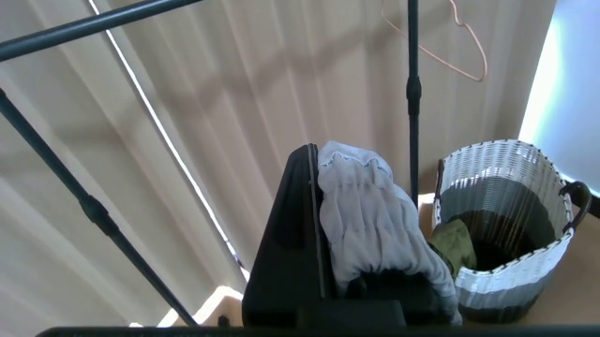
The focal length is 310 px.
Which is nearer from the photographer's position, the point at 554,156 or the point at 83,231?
the point at 83,231

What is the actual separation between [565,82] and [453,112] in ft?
1.332

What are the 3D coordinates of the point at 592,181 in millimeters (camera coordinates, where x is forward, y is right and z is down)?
(1167, 1152, 51)

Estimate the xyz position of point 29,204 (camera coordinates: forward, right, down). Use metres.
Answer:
(0.792, -0.691, 0.095)

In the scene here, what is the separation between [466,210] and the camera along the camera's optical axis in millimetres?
1122

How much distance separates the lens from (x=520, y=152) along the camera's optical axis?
978 millimetres

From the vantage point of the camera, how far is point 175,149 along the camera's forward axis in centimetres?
84.3

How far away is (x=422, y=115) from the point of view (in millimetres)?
1114

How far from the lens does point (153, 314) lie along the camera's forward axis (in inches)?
48.18

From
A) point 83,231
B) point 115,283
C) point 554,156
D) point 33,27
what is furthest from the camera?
point 554,156

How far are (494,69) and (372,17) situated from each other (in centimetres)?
59.5

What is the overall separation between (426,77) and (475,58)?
210mm

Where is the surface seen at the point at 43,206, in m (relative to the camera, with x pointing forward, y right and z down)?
(0.813, -0.672, 0.103)

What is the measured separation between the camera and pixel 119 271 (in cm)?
104.4

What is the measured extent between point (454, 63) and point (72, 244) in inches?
53.24

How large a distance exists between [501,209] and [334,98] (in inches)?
28.89

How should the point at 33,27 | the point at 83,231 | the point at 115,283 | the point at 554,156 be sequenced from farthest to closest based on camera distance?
the point at 554,156
the point at 115,283
the point at 83,231
the point at 33,27

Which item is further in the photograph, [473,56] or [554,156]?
[554,156]

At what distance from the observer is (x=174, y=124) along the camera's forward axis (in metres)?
0.802

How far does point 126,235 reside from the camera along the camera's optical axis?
36.45 inches

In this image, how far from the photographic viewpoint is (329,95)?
94.9cm

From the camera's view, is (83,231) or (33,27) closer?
(33,27)

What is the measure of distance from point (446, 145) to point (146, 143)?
1107 millimetres
